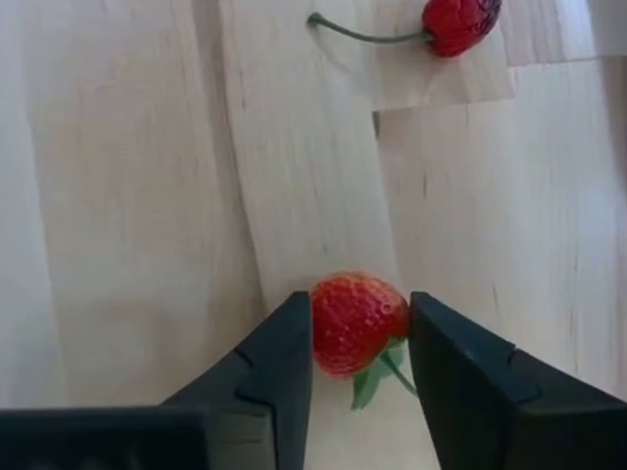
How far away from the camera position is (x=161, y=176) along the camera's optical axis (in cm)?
11.7

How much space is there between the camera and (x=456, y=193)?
12.6 centimetres

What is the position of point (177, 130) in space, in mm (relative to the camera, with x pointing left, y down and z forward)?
(35, -27, 118)

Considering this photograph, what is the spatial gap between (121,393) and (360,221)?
0.075 m

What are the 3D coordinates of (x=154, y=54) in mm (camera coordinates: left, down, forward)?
(42, -48, 118)

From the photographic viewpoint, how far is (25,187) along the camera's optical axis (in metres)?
0.112

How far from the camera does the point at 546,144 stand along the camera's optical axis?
13.0cm

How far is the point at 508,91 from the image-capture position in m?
0.130

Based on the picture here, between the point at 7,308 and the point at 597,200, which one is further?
the point at 597,200

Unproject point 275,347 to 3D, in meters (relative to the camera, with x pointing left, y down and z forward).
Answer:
(0.006, 0.019, 0.075)

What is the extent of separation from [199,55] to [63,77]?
0.113 ft

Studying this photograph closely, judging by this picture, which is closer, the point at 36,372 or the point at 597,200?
the point at 36,372

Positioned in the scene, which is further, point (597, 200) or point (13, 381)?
point (597, 200)

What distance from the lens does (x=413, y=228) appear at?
124mm

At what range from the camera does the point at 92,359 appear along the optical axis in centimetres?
11.2

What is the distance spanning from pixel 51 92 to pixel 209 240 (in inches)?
2.15

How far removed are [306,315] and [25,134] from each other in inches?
3.34

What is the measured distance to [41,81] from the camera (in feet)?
0.375

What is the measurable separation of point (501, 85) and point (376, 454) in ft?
0.364

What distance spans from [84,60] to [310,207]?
2.73 inches

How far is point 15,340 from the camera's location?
11.0 centimetres
